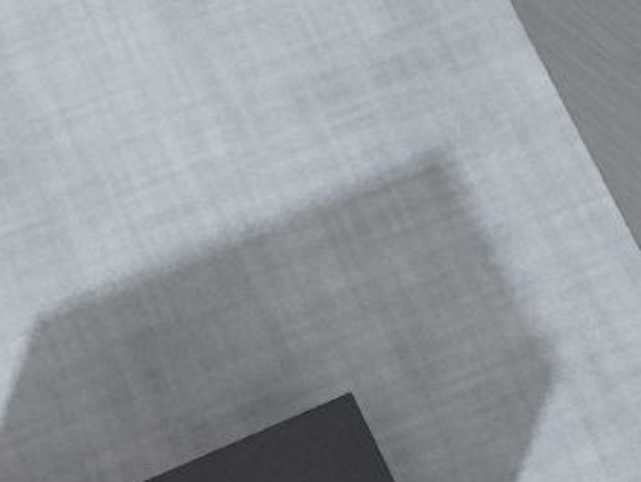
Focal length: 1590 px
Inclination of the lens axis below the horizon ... 69 deg
